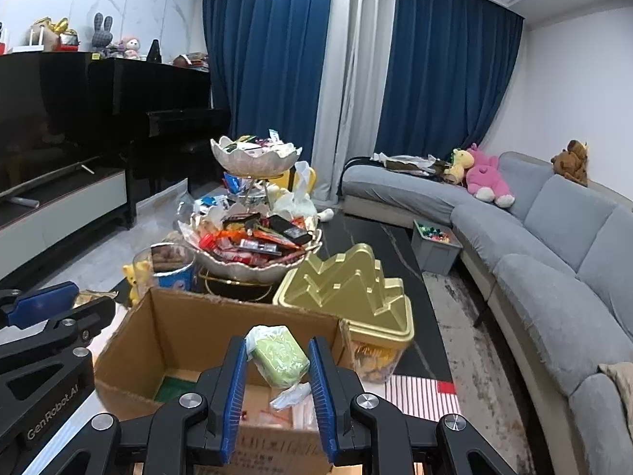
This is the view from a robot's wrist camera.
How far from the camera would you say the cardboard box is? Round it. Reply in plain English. About 36 cm.
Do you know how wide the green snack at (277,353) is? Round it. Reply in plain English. 2 cm, roughly.
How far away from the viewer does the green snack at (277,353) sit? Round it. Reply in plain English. Close to 12 cm.
